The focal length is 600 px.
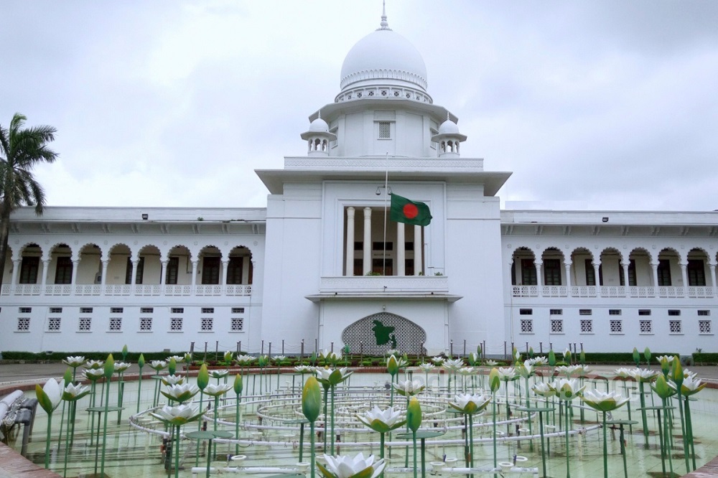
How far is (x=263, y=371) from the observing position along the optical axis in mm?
15961

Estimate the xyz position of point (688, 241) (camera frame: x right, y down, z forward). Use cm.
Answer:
(1728, 13, 3153)

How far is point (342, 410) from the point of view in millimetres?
9484

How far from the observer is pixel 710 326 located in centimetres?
3023

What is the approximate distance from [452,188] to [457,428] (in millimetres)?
23229

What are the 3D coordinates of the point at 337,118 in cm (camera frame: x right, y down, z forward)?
(-122, -672, 3359)

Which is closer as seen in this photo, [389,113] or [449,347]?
[449,347]

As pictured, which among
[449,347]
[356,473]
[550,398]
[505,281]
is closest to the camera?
[356,473]

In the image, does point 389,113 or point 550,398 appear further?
point 389,113

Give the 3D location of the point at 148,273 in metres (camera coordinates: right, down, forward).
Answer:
(-11.76, 1.95, 33.66)

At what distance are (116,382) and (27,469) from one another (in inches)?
335

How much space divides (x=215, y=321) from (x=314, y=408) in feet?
89.2

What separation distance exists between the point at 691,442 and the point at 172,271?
31220 millimetres

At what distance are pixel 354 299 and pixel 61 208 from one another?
16.7 metres

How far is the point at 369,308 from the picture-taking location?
85.0 feet

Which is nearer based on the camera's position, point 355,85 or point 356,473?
point 356,473

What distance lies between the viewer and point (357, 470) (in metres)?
2.85

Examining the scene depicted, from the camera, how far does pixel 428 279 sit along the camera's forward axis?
84.6ft

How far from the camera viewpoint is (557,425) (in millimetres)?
9484

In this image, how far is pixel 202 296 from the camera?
99.6ft

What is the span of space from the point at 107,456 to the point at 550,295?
26.8 metres

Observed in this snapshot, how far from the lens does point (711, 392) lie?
434 inches

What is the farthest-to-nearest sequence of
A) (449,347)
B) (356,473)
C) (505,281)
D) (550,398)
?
1. (505,281)
2. (449,347)
3. (550,398)
4. (356,473)
